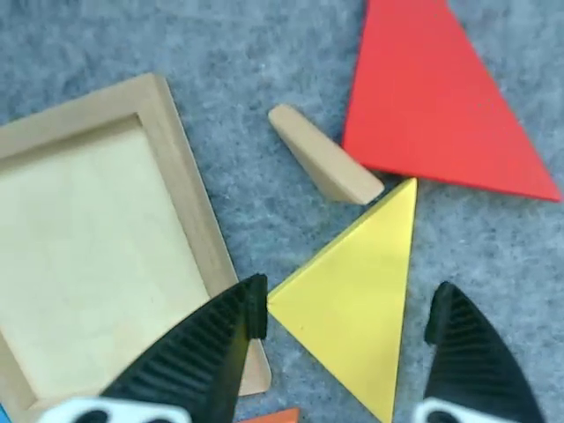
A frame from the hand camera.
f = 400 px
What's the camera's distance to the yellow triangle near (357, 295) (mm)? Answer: Approx. 134 millimeters
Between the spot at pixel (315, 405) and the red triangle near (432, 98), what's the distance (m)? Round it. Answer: Approx. 0.12 meters
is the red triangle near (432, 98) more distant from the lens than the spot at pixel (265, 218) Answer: No
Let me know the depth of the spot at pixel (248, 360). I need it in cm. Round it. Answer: Approx. 15 centimeters
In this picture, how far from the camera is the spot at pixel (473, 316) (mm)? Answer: Approx. 103 millimeters
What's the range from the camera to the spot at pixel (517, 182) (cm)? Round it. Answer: Approx. 12 centimeters
